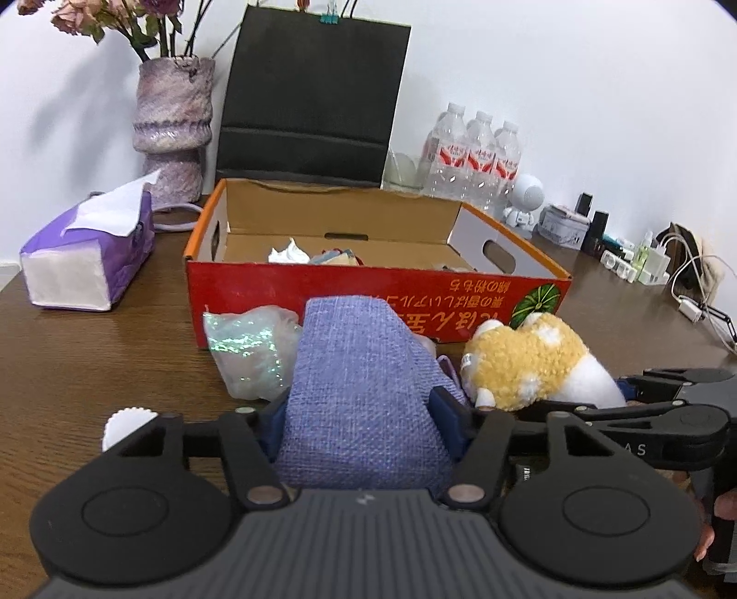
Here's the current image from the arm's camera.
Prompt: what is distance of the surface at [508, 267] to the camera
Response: 14.8in

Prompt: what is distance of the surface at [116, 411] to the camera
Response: 6.4in

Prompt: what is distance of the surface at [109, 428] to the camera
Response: 5.0in

